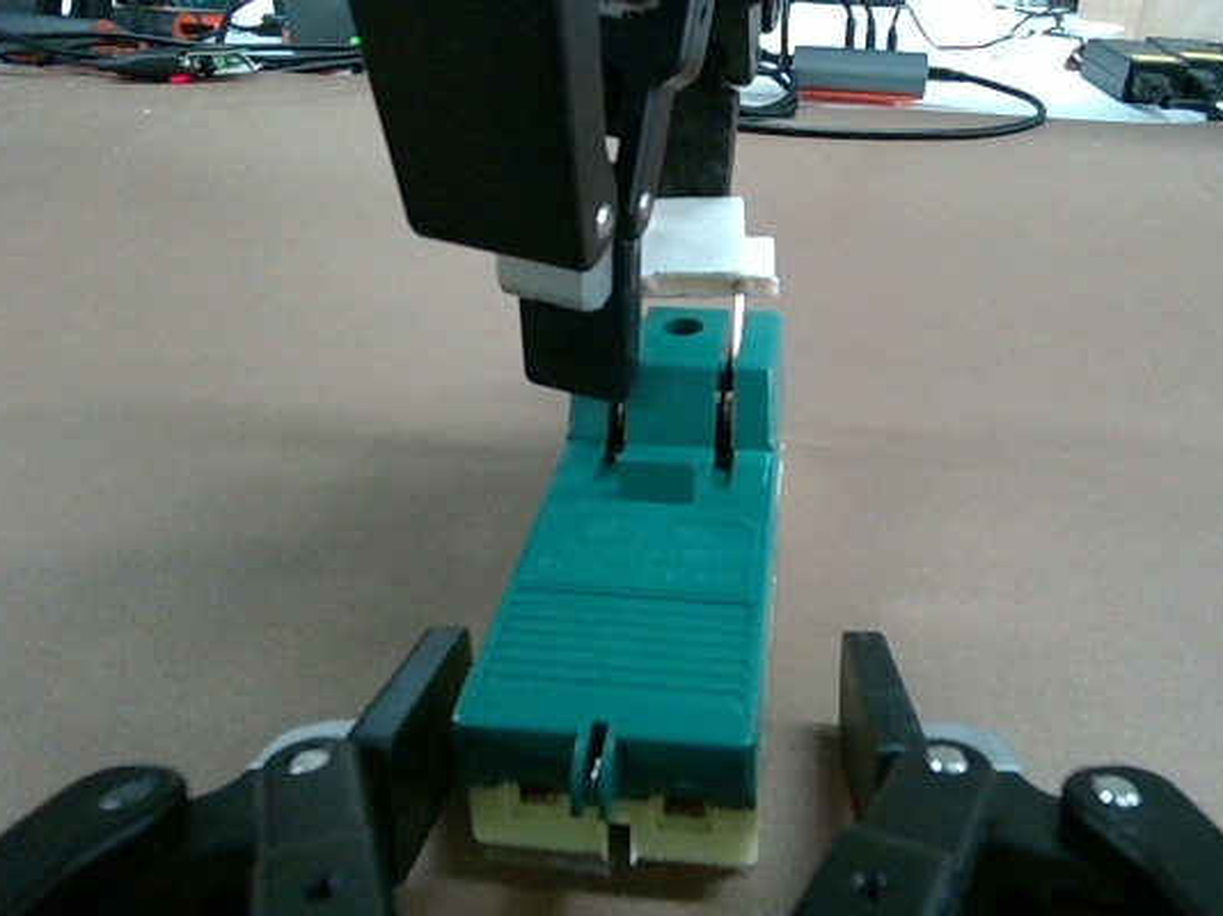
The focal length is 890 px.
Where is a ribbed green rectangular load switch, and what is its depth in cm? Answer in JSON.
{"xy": [608, 720], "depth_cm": 12.4}
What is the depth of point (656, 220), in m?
0.21
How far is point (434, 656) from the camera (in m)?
0.14
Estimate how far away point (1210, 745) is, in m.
0.16
